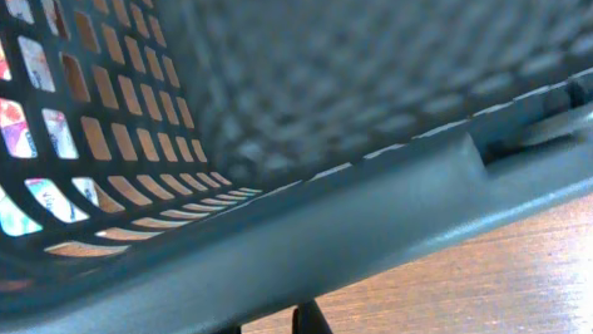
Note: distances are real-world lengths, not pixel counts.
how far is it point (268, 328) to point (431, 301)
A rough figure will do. about 14 cm
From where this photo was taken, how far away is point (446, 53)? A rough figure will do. about 31 cm
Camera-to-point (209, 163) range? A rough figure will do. about 32 cm
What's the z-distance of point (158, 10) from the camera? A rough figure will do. about 34 cm
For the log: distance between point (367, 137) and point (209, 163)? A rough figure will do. about 13 cm
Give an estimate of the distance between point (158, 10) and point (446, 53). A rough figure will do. about 23 cm
